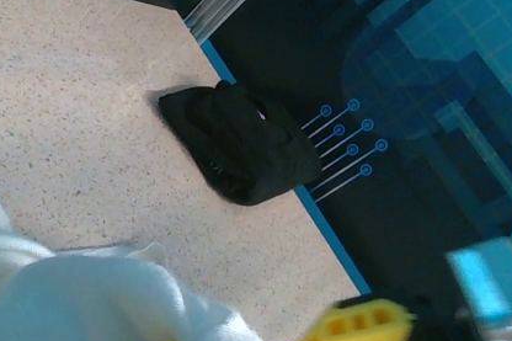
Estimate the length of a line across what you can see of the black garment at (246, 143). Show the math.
Physical size: about 16.5 cm
Opposite edges: (208, 87), (281, 194)
Apparent size = sqrt((281 - 208)^2 + (194 - 87)^2) = 130 px
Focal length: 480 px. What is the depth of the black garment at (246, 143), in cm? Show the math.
Depth = focal length * physical size / apparent size = 480 * 16.5 / 130 = 60.9 cm
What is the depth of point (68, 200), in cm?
40.5
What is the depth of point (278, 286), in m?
0.555
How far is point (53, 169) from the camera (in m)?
0.414
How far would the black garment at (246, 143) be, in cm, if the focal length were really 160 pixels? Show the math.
Depth = focal length * physical size / apparent size = 160 * 16.5 / 130 = 20.3 cm
